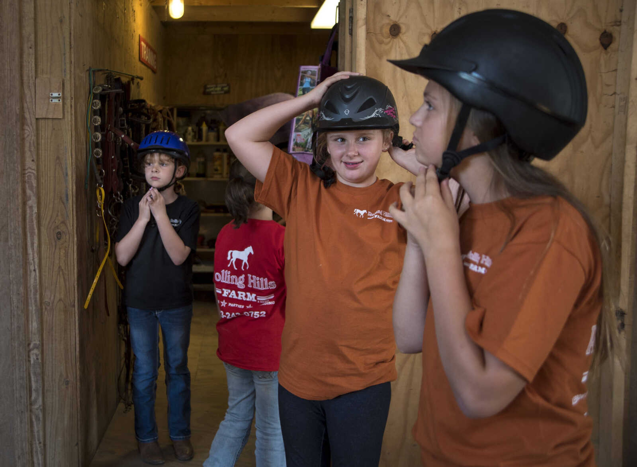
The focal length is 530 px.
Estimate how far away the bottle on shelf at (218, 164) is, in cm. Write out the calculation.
Edges: (217, 151), (218, 178)
True size: about 33.6 cm
Apparent size = sqrt((218 - 217)^2 + (178 - 151)^2) = 27 px
Distance = focal length * true size / apparent size = 530 * 33.6 / 27 = 659.6 cm
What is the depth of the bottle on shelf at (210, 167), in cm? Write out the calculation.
Edges: (210, 157), (210, 178)
True size: about 26.9 cm
Apparent size = 178 - 157 = 21 px
Distance = focal length * true size / apparent size = 530 * 26.9 / 21 = 678.9 cm
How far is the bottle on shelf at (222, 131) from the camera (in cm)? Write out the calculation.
Edges: (222, 122), (222, 142)
True size: about 25.4 cm
Apparent size = 142 - 122 = 20 px
Distance = focal length * true size / apparent size = 530 * 25.4 / 20 = 673.1 cm
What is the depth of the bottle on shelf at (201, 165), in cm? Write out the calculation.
Edges: (201, 154), (201, 177)
True size: about 29.1 cm
Apparent size = 177 - 154 = 23 px
Distance = focal length * true size / apparent size = 530 * 29.1 / 23 = 670.6 cm
